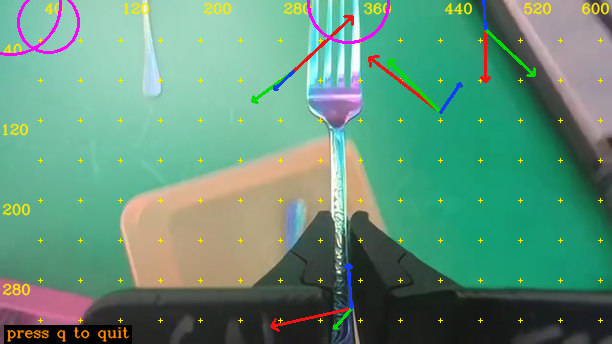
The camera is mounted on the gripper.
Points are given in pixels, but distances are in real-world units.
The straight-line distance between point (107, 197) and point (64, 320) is 10.8 centimeters.
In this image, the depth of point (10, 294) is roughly 26.5 centimeters.
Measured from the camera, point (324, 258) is 7.1 centimeters away.
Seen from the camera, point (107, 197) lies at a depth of 29.3 centimeters.
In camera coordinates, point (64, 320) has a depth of 26.0 centimeters.
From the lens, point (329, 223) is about 9.4 centimeters away.
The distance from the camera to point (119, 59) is 31.7 centimeters.
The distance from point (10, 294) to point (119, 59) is 23.6 centimeters.
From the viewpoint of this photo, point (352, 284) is 8.6 centimeters away.
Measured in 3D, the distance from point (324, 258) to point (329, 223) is 2.4 centimeters.
